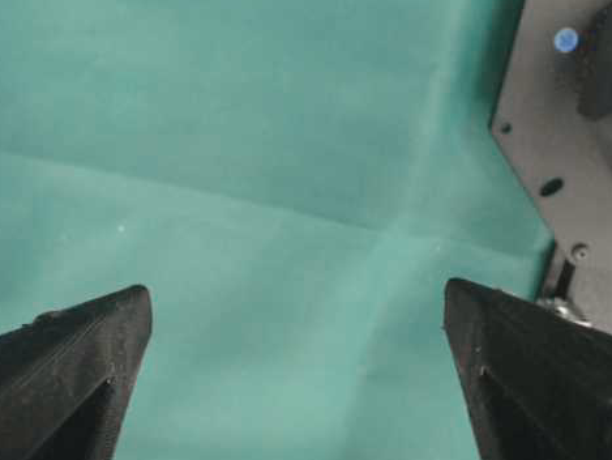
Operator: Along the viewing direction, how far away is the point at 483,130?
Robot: Roughly 42.8cm.
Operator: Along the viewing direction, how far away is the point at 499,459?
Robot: Roughly 12.5cm.
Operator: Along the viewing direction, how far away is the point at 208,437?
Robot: Roughly 48.8cm.
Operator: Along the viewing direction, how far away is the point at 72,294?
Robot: Roughly 45.9cm.
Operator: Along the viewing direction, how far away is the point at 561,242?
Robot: Roughly 43.0cm.
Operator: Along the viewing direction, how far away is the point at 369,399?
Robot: Roughly 48.0cm.
